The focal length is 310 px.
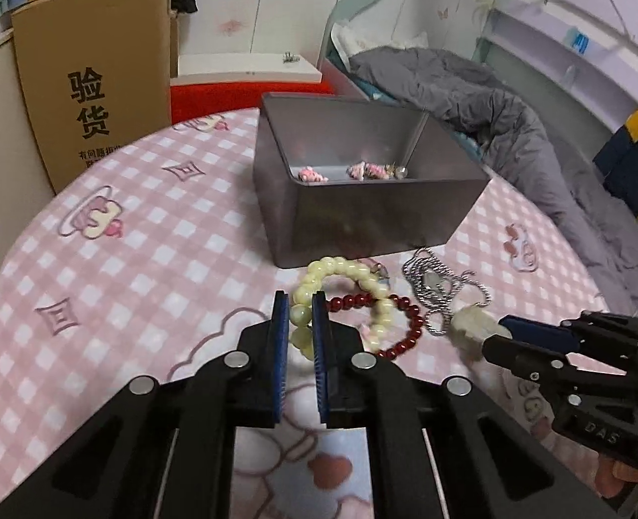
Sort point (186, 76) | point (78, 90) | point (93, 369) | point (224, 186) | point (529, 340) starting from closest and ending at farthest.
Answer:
point (93, 369) → point (529, 340) → point (224, 186) → point (78, 90) → point (186, 76)

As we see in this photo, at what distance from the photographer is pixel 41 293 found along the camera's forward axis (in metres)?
0.129

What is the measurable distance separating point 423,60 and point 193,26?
1.098 meters

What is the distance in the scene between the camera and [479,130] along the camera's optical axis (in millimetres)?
1018

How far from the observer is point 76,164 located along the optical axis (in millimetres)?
703

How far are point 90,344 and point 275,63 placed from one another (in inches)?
55.20

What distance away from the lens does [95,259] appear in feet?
0.508

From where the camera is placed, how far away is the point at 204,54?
3.711 feet

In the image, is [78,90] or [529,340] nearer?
[529,340]

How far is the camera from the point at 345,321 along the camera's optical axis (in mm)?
174

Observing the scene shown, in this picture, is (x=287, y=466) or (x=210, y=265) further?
(x=210, y=265)

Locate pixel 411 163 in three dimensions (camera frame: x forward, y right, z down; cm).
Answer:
(26.2, 8.5, -8.6)

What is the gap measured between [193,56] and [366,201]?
4.653 feet

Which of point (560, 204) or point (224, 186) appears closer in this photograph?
point (224, 186)

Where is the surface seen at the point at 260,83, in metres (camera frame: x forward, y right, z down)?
(1.094, -0.232, -0.714)

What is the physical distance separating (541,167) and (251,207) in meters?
0.859

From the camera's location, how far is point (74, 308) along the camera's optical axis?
0.133m

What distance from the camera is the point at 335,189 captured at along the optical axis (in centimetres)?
14.1

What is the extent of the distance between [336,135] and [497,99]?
39.87 inches

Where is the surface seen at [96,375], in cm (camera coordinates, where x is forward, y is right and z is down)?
(11.9, -11.1, 6.3)

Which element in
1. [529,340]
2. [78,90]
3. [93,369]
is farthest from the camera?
[78,90]

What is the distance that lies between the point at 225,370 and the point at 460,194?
171 millimetres

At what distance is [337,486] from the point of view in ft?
0.391
